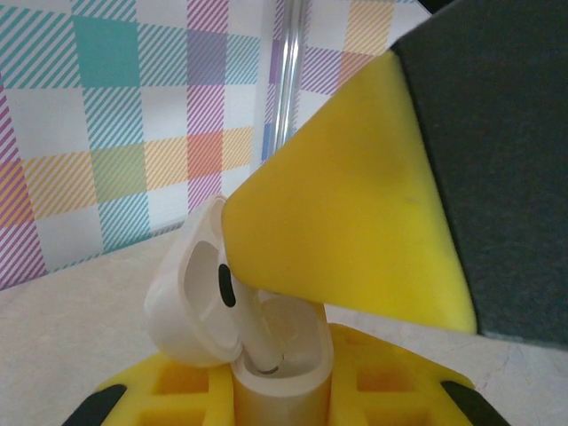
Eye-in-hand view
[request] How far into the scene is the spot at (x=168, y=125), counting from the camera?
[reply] 60.3 cm
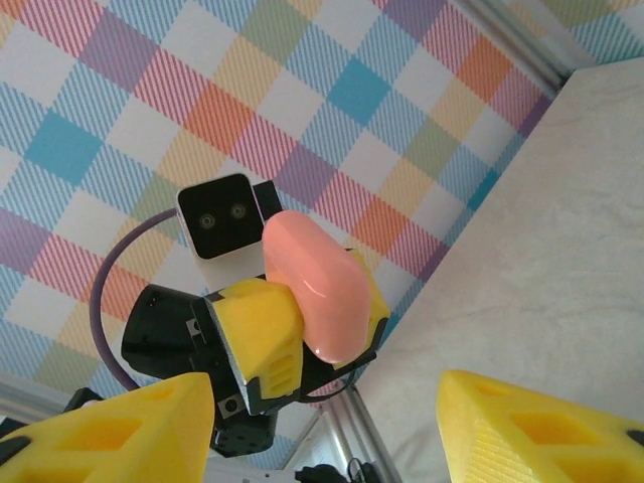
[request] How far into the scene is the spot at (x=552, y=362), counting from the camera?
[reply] 45.4 cm
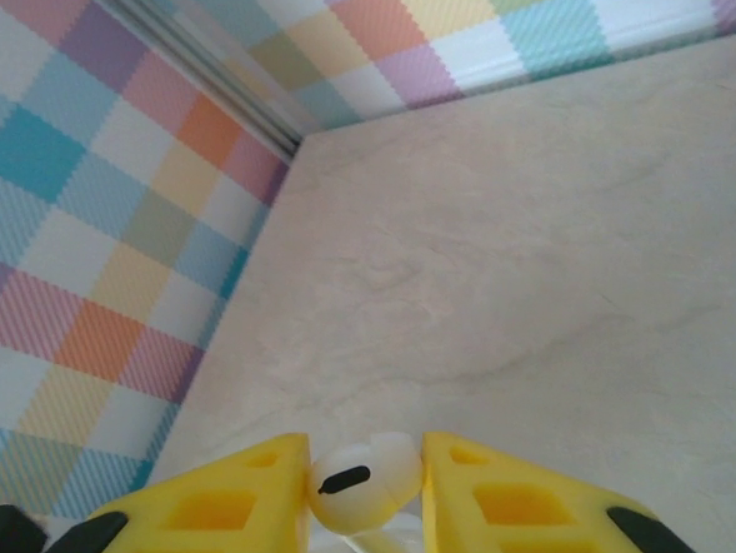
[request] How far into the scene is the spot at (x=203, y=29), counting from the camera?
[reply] 67.7 cm
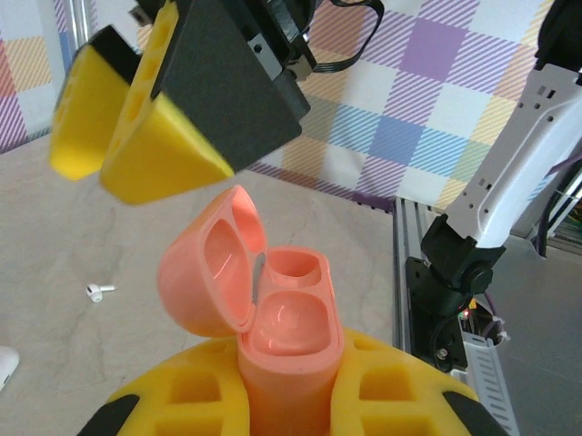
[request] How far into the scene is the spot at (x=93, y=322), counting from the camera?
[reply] 40.0 cm
